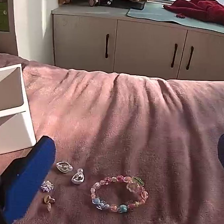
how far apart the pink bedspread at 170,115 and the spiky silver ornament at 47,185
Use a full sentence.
The direct distance between the pink bedspread at 170,115 and the spiky silver ornament at 47,185 works out to 28.6 cm.
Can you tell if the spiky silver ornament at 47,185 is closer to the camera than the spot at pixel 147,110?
Yes
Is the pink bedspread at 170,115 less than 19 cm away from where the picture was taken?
No
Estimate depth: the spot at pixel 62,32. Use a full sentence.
Relative to the camera, the spot at pixel 62,32 sits at a depth of 100.9 cm.
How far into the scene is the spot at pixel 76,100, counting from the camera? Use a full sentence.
Measured from the camera, the spot at pixel 76,100 is 48.0 cm away.
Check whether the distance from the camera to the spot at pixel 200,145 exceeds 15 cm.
Yes
